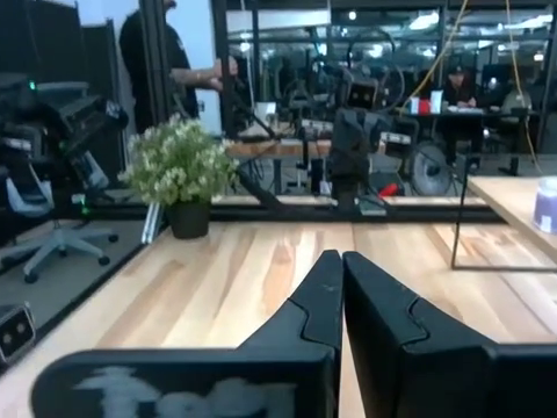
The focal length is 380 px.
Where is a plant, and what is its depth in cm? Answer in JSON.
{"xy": [181, 166], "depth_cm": 61.9}
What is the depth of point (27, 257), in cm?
246.3
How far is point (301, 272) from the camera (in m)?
0.587
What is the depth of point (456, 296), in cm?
51.4
